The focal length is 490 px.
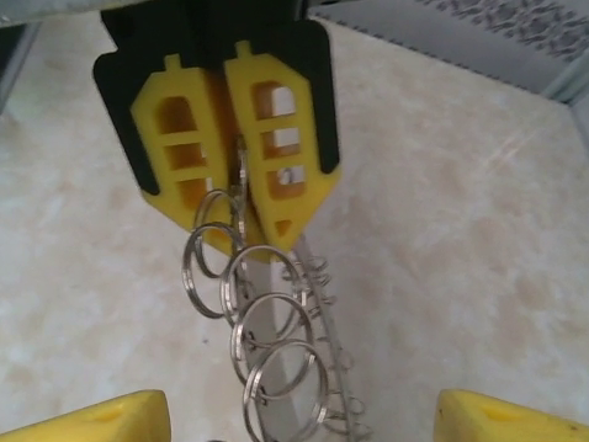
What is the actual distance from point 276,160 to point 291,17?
0.115 ft

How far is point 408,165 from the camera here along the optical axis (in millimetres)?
527

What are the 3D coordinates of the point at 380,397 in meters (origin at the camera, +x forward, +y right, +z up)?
(0.368, 0.066, -0.135)

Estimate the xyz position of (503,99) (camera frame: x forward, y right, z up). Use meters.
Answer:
(0.682, 0.295, 0.172)

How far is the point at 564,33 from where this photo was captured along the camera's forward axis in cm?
71.5

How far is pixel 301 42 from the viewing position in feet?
0.366

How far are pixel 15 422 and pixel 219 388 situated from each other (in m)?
0.122

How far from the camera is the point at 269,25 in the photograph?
0.111m

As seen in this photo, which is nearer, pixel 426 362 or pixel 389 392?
pixel 389 392

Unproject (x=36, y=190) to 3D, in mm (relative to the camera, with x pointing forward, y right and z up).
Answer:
(355, -189, 22)

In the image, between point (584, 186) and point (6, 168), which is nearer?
point (6, 168)

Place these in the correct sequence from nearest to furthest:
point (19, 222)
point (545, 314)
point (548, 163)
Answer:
point (19, 222), point (545, 314), point (548, 163)

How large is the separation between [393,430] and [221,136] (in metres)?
0.306

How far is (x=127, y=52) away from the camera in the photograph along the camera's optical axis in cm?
11.5

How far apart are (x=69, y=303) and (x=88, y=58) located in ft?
0.777

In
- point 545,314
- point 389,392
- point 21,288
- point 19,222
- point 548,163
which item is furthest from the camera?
point 548,163

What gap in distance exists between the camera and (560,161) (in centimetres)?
65.1

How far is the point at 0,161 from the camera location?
0.356 meters

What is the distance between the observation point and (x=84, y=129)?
0.399 meters

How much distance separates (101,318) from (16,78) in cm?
22.3

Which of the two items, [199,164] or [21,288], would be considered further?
[21,288]

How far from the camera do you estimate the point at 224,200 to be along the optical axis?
13.3cm

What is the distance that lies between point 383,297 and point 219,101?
322 millimetres
